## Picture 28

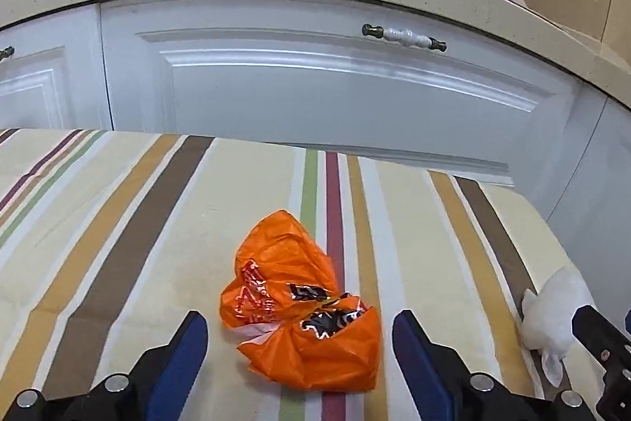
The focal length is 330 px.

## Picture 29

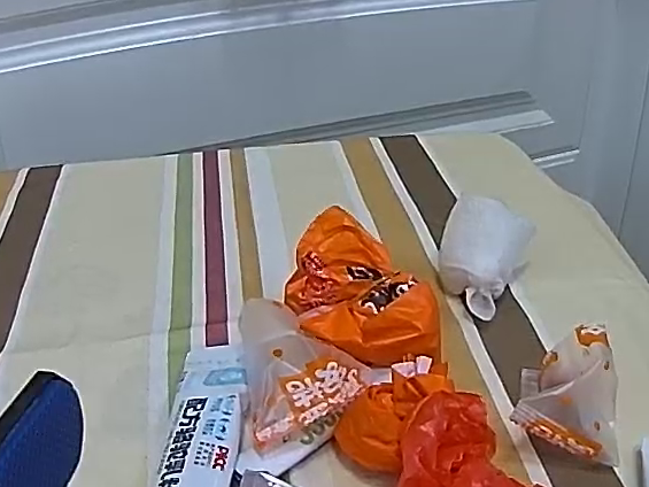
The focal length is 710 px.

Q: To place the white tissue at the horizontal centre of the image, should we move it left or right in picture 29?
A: left
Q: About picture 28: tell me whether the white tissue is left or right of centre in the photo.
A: right
